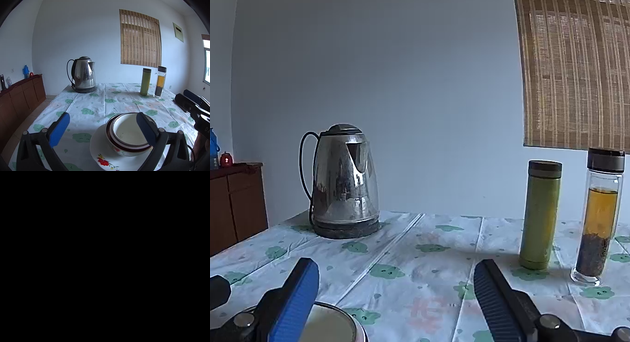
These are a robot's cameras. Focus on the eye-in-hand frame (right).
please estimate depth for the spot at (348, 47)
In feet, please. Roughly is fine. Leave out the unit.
6
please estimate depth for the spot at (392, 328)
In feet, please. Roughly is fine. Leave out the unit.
1
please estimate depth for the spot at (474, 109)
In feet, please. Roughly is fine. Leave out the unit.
6
